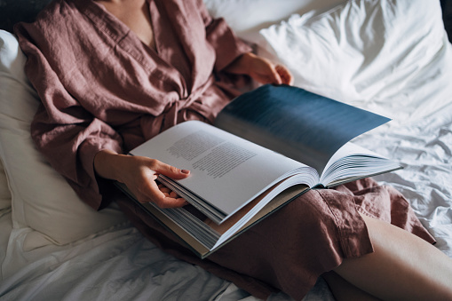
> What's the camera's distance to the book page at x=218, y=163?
31.1 in
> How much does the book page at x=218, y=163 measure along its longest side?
10.2 in
